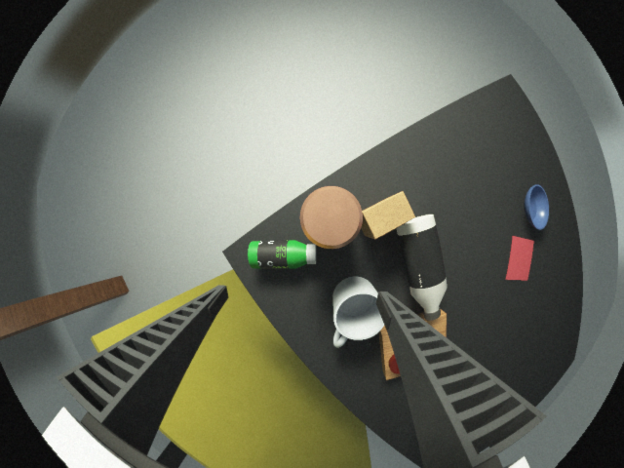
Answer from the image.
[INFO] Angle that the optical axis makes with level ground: 85°
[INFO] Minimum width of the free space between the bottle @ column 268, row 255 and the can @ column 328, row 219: 1.1 centimeters
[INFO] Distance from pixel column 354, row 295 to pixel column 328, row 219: 17.6 centimeters
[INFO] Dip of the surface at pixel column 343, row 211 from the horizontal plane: 0°
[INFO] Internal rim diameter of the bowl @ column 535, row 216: 9.4 centimeters
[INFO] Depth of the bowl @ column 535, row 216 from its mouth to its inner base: 2.9 centimeters
